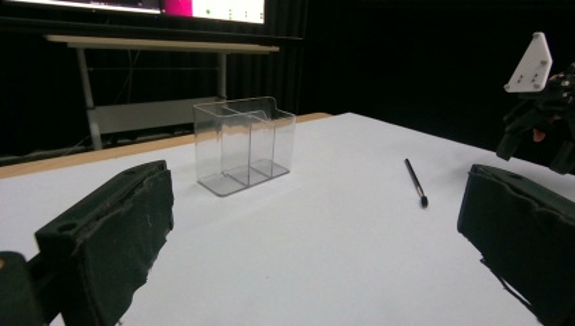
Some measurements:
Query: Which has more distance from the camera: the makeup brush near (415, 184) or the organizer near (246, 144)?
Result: The makeup brush.
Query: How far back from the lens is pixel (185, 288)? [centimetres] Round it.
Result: 23 cm.
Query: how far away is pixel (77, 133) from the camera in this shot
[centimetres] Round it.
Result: 197 cm.
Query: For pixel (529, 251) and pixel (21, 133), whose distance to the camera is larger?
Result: Pixel (21, 133).
